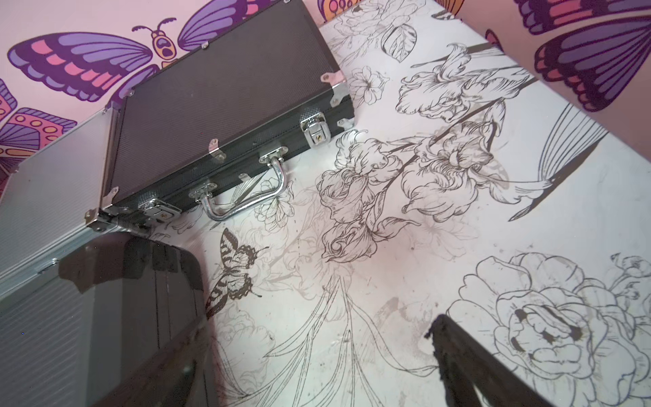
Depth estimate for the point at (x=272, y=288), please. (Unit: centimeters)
approx. 22.4cm
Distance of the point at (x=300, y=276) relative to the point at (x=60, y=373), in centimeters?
approx. 16.6cm
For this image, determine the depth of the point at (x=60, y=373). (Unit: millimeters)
approx. 142mm
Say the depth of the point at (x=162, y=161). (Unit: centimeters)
approx. 25.5cm
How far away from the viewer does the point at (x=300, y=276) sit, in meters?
approx. 0.220m
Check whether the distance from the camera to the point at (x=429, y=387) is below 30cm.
yep
